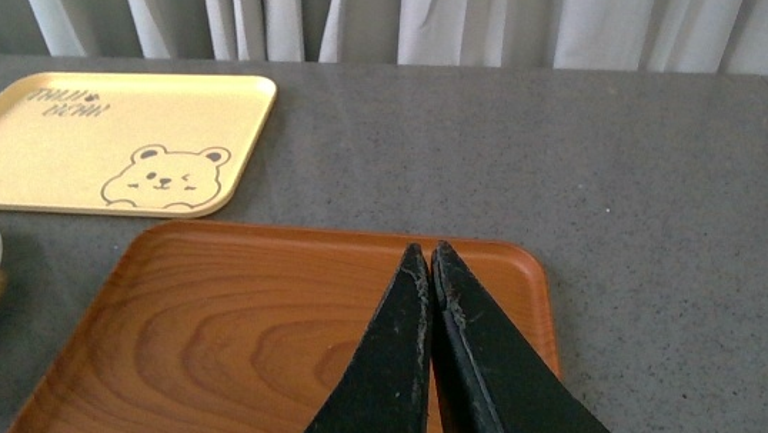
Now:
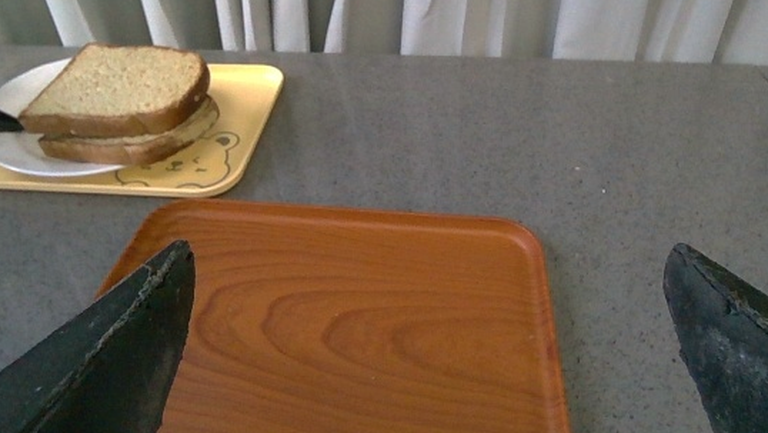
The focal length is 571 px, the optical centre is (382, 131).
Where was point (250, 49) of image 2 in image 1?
[243, 58]
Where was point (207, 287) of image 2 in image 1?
[195, 316]
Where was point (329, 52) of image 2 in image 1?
[323, 61]
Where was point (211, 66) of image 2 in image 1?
[202, 78]
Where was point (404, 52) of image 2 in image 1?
[401, 61]
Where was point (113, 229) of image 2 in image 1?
[98, 252]
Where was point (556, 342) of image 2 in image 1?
[560, 377]
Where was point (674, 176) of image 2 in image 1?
[681, 194]
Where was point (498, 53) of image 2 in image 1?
[498, 63]
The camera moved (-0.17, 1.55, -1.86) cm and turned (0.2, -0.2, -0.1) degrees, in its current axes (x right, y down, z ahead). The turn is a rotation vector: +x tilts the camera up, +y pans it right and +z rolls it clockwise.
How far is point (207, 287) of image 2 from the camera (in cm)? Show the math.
Match in image 1: (195, 316)
Lens distortion: small
Without the rotation = (195, 316) rotated by (-0.2, 0.2, 0.1) degrees = (197, 318)
Shift in y = 318 - 287 = 31 px
Pixels from centre = 318 - 131 = 187 px
Depth = (focal length × move down - pixels from centre × move ahead) / shift = (571 × 1.55 - 187 × (-1.86)) / 31 = (885.05 - (-347.82)) / 31 = 1232.87 / 31 = 39.8 cm
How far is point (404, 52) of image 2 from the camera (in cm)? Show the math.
Match in image 1: (401, 61)
Lens distortion: small
Without the rotation = (401, 61) rotated by (-0.2, 0.2, 0.1) degrees = (403, 63)
Shift in y = 63 - 52 = 11 px
Pixels from centre = 63 - 131 = -68 px
Depth = (focal length × move down - pixels from centre × move ahead) / shift = (571 × 1.55 - (-68) × (-1.86)) / 11 = (885.05 - 126.48) / 11 = 758.57 / 11 = 69.0 cm
